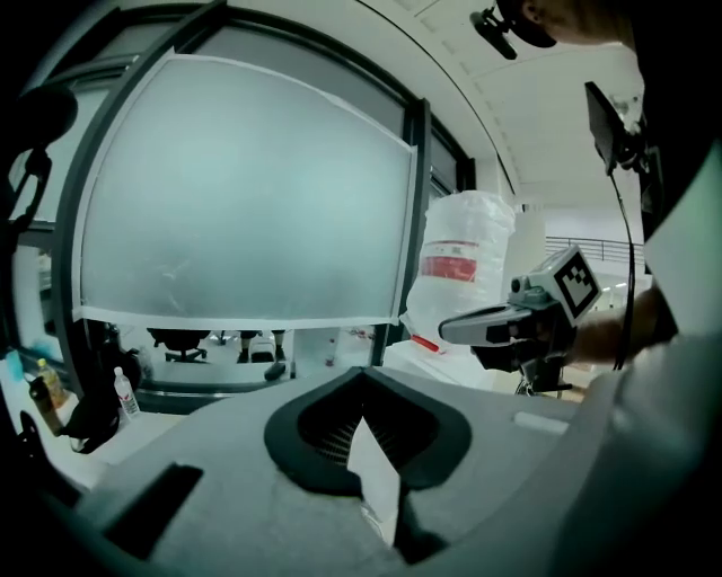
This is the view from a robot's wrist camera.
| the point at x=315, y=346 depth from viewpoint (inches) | 43 |
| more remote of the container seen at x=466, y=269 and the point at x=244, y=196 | point at x=244, y=196 |
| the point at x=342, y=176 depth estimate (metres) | 0.76 |
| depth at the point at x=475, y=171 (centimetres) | 148 |
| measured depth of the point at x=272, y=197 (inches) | 24 |
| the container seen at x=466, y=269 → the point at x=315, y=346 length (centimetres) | 102 |
